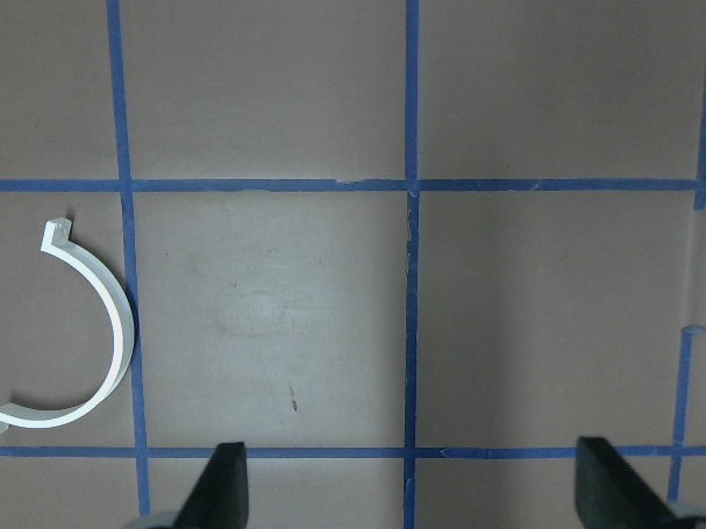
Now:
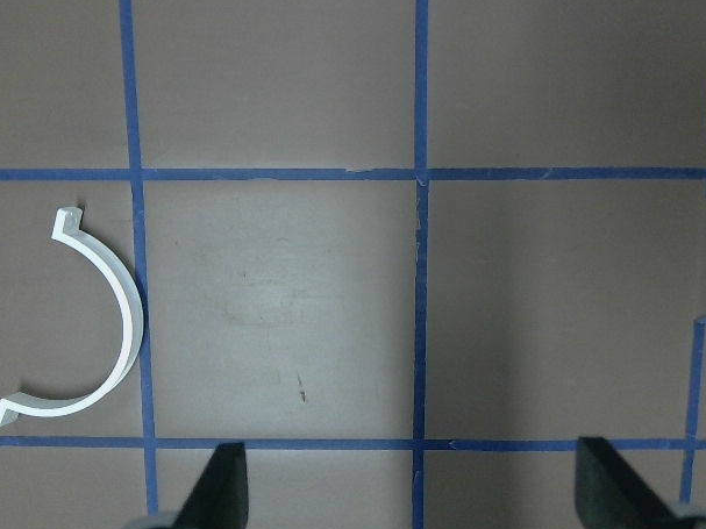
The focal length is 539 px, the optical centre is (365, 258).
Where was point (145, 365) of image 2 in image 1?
[137, 376]
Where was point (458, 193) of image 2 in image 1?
[449, 204]
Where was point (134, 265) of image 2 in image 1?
[124, 276]
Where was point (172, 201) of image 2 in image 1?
[162, 212]
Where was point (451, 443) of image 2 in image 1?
[442, 451]
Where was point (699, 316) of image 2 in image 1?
[687, 326]
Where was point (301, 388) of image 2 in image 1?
[293, 398]
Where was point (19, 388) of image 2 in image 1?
[9, 399]
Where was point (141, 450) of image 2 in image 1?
[133, 460]
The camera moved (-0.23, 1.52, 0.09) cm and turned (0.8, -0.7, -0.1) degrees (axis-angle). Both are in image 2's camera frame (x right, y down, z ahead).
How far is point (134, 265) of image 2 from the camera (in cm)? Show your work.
Match in image 1: (124, 276)
Lens distortion: small
Without the rotation = (124, 276) rotated by (-0.8, 0.7, 0.1) degrees = (132, 283)
Parallax in y = 283 - 265 = 18 px
Pixels from centre = 283 - 258 = 25 px
Depth = (focal length * move down - pixels from centre * move ahead) / parallax = (539 * 1.52 - 25 * 0.09) / 18 = (819.28 - 2.25) / 18 = 817.03 / 18 = 45.4 cm
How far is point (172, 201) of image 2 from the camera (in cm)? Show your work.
Match in image 1: (162, 212)
Lens distortion: small
Without the rotation = (162, 212) rotated by (-0.8, 0.7, 0.1) degrees = (170, 219)
Parallax in y = 219 - 201 = 18 px
Pixels from centre = 219 - 258 = -39 px
Depth = (focal length * move down - pixels from centre * move ahead) / parallax = (539 * 1.52 - (-39) * 0.09) / 18 = (819.28 - (-3.51)) / 18 = 822.79 / 18 = 45.7 cm
